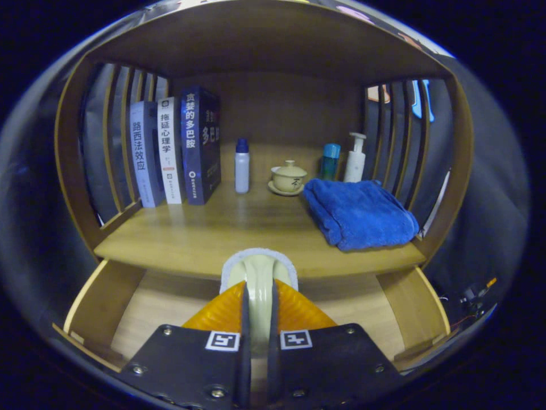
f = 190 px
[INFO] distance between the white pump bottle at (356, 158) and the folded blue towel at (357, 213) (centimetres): 24
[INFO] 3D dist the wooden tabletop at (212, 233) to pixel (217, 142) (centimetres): 29
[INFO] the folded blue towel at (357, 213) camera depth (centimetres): 25
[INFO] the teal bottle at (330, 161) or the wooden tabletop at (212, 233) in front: wooden tabletop
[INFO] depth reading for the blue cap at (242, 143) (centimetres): 39
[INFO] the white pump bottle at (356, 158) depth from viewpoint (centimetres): 41
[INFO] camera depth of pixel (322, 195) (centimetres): 31
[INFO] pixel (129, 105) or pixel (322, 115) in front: pixel (129, 105)
